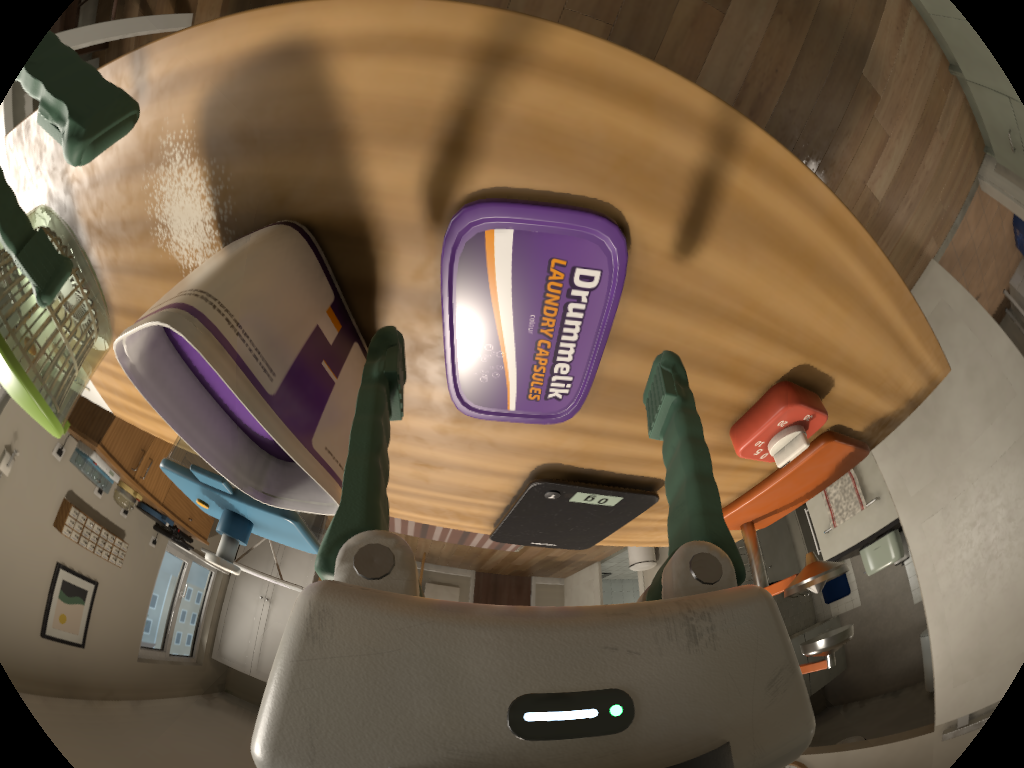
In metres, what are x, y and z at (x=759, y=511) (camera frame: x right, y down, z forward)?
(0.399, 0.206, 0.443)

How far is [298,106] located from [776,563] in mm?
3650

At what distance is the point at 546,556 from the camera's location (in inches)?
140.22

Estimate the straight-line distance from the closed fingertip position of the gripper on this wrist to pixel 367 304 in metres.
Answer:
0.12

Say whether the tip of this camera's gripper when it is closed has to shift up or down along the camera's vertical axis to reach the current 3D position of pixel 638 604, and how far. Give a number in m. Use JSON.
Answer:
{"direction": "down", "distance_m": 0.051}

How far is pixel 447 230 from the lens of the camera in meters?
0.18

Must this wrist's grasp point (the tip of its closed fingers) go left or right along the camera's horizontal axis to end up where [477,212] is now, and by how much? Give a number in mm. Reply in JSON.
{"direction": "left", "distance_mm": 27}

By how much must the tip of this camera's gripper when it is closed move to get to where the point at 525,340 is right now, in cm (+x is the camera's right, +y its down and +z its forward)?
(0.0, -1.9, 5.6)

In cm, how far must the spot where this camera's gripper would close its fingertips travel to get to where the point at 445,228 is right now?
9.1

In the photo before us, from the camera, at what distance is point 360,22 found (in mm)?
93

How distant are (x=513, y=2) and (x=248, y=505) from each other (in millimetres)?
1188

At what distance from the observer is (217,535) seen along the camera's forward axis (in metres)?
2.48

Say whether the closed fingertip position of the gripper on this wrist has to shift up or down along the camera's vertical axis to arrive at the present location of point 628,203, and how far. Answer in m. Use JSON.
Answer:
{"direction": "up", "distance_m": 0.089}

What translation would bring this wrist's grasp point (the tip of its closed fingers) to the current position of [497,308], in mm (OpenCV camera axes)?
(-18, -37, 38)

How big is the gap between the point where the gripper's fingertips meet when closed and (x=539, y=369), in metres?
0.08

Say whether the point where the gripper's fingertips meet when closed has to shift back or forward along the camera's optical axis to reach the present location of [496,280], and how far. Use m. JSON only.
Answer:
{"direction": "forward", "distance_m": 0.024}

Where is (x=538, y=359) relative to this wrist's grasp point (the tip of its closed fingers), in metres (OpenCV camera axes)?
(0.010, -0.007, 0.068)

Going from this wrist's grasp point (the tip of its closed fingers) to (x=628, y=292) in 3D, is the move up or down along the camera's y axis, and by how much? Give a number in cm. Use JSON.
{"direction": "up", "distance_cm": 4.8}

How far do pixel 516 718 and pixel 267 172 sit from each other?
0.840 ft

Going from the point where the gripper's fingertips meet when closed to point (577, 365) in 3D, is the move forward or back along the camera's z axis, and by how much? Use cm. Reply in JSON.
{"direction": "forward", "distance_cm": 7.1}
